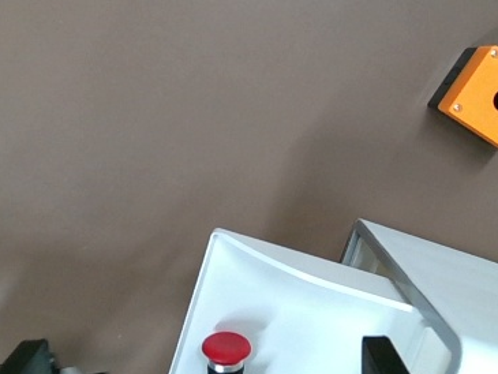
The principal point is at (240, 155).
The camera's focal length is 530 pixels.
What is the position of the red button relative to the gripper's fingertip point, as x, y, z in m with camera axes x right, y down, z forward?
(0.000, 0.092, 0.245)
